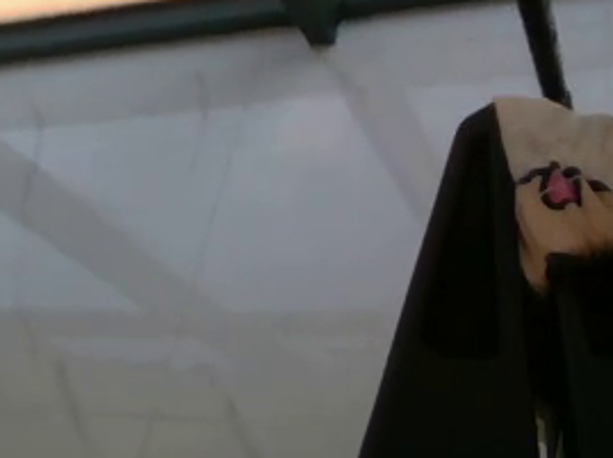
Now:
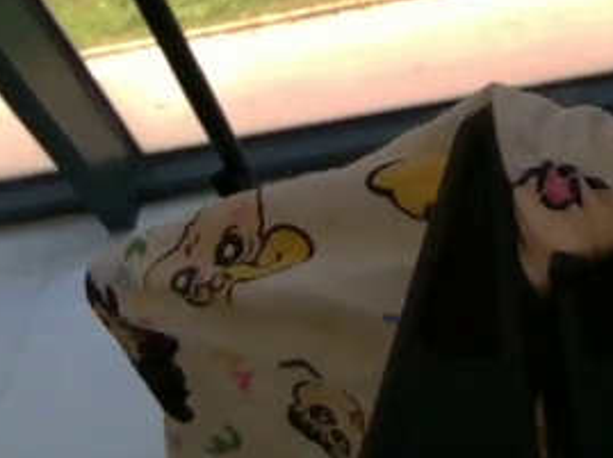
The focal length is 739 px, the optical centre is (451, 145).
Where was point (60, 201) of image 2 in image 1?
[266, 14]
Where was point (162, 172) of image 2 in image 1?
out of view
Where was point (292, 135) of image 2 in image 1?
out of view
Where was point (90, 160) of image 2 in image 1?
out of view
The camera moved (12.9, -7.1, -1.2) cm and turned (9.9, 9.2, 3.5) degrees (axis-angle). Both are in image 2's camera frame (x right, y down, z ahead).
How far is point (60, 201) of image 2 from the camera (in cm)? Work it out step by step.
In image 1: (266, 14)
Lens distortion: small
Without the rotation = (266, 14) rotated by (-9.9, -9.2, -3.5) degrees = (133, 155)
Parallax in x = 133 - 60 = 73 px
Pixels from centre = 133 - 451 = -318 px
Depth = (focal length · move right - pixels from centre · move ahead) / parallax = (739 · 12.9 - (-318) · (-1.2)) / 73 = (9533.1 - 381.6) / 73 = 9151.5 / 73 = 125.4 cm
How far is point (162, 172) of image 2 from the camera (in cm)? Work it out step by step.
In image 1: out of view, so can't triangulate
Depth by eye ≈ 125.8 cm
